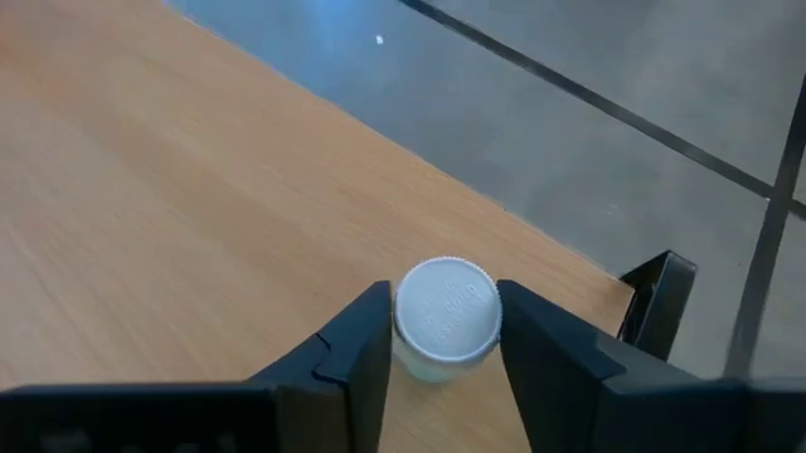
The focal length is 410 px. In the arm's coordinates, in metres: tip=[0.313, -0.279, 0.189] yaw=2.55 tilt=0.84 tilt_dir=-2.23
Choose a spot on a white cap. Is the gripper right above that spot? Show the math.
White cap: pixel (446, 297)
Going straight down, the gripper lands at: (452, 298)
Error right in the image ~ -0.004 m
Error up in the image ~ -0.004 m
Image right, in the arm's axes = (cos(yaw), sin(yaw)) = (cos(2.55), sin(2.55)) = (-0.830, 0.558)
Image up, in the arm's axes = (-sin(yaw), cos(yaw)) = (-0.558, -0.830)
Move = error right * image right + error up * image up = -0.004 * (-0.830, 0.558) + (-0.004) * (-0.558, -0.830) = (0.006, 0.001) m
Goal = tip + move = (0.313, -0.279) + (0.006, 0.001) = (0.319, -0.278) m
Length of the move = sqrt(0.006**2 + 0.001**2) = 0.006 m
Lined up (within 0.02 m)? 0.006 < 0.02, so yes
